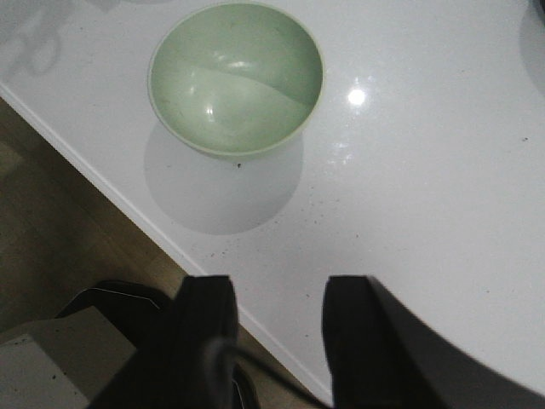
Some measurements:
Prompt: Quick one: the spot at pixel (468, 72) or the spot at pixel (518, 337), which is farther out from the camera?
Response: the spot at pixel (468, 72)

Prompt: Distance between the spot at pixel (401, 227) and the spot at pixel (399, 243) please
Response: about 0.014 m

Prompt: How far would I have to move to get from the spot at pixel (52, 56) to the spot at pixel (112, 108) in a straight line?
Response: about 0.084 m

